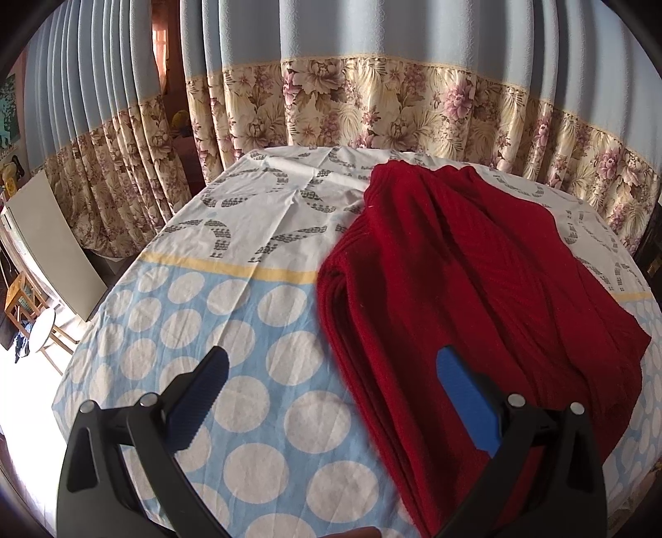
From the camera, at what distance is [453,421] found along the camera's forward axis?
0.452 feet

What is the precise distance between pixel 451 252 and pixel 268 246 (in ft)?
0.695

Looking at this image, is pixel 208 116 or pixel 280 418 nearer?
pixel 280 418

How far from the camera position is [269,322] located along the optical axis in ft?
0.726

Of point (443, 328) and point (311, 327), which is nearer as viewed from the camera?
point (443, 328)

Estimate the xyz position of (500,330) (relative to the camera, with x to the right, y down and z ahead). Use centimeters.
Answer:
(15.5, 5.4, 19.2)

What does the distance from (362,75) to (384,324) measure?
2.220ft

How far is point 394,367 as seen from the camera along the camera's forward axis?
0.167m

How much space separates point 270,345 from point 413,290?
0.429 feet

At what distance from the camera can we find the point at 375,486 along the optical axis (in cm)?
12.1

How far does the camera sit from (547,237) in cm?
27.2

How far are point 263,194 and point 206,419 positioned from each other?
338 mm

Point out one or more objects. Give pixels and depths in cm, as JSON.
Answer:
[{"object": "dark red ribbed knit sweater", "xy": [464, 290], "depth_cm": 22.2}]

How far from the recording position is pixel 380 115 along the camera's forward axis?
0.608 meters

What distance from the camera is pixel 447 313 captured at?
0.673 ft

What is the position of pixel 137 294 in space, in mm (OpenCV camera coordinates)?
(-237, 27, 245)

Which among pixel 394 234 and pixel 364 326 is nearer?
pixel 364 326

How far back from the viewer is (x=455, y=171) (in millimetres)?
399
